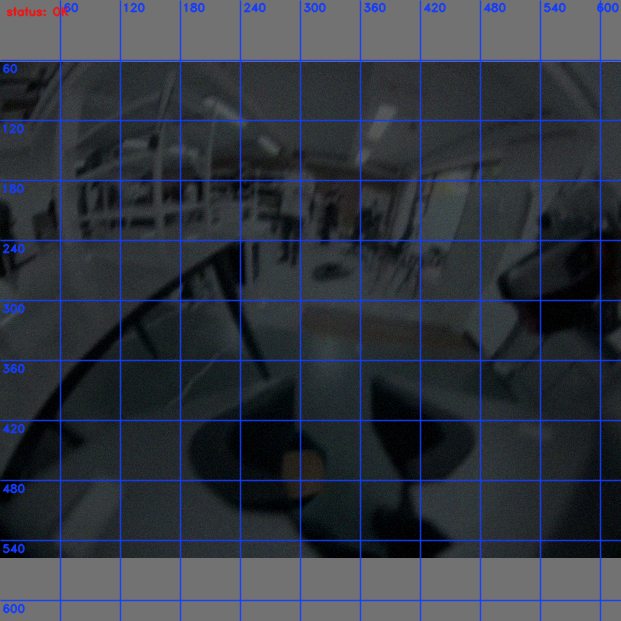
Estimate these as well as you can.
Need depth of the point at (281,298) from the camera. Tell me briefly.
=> Looks like 2.10m.
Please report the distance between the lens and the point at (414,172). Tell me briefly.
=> Looks like 3.57m.
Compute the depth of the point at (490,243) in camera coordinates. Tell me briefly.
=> Around 1.17m.
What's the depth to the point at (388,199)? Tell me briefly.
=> Depth: 4.88m.
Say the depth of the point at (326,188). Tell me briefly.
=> That's 5.07m.
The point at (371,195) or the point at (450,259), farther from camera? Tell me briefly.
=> It's the point at (371,195).
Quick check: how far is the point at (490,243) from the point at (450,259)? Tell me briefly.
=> Looks like 0.63m.
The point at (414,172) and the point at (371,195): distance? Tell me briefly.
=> Estimated: 1.59m.
